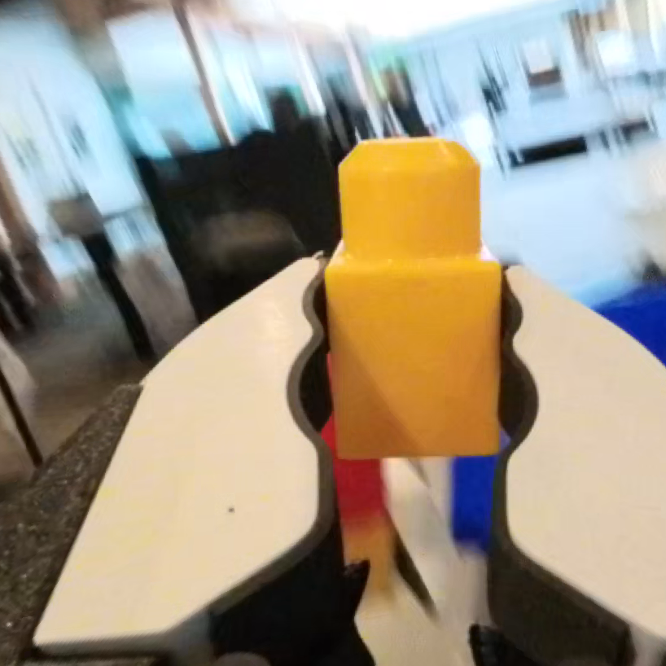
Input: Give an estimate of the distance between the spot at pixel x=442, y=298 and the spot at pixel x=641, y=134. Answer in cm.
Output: 300.5 centimetres
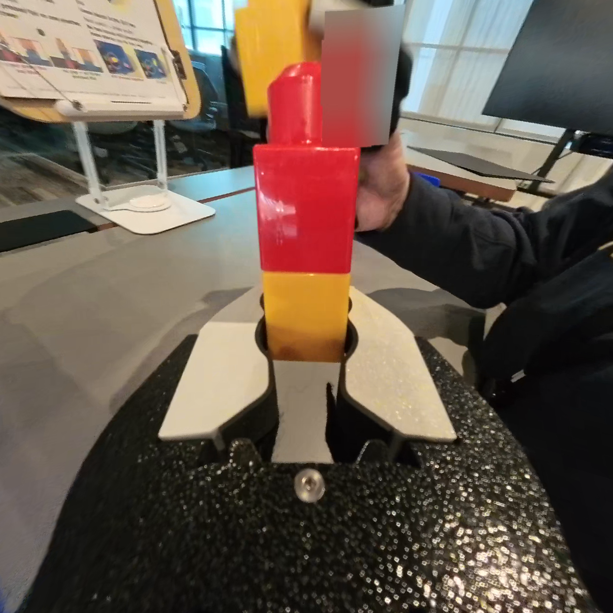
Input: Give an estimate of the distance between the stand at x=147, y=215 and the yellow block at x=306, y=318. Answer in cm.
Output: 51.7 centimetres
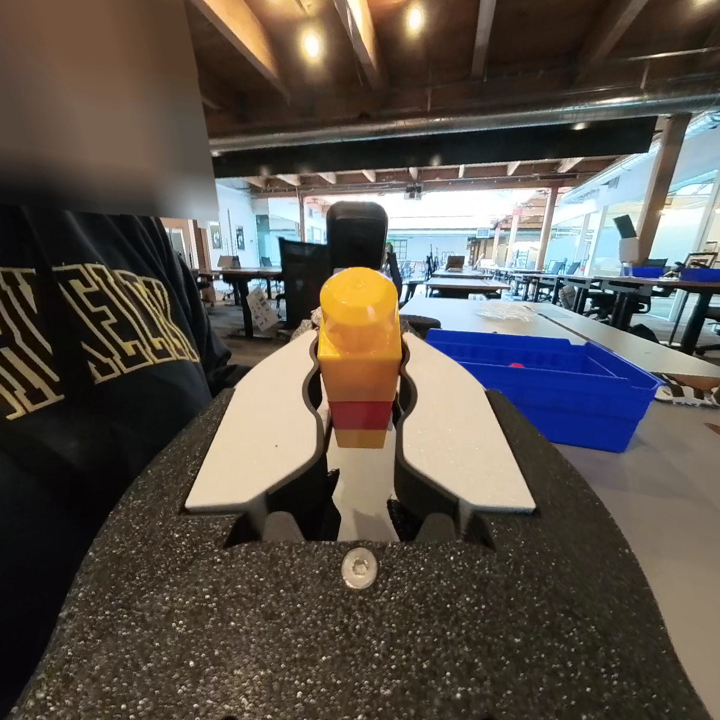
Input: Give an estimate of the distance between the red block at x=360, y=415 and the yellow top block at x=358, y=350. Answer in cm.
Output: 4.1 centimetres
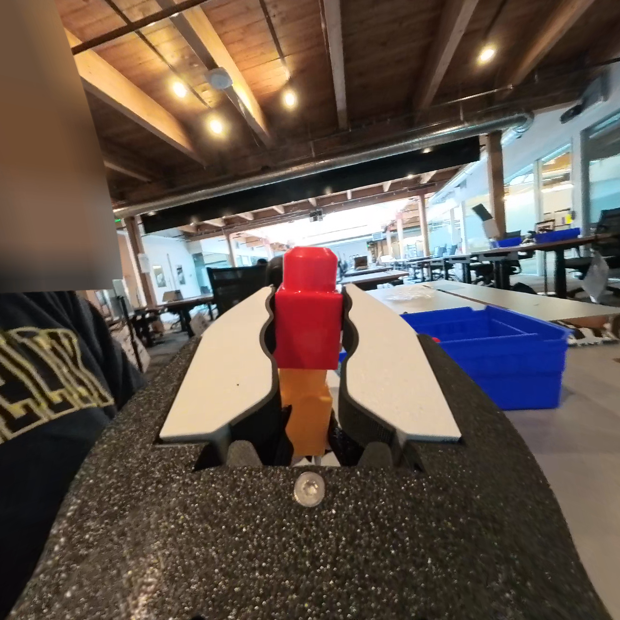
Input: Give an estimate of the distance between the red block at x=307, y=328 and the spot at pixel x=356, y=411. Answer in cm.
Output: 5.8 centimetres
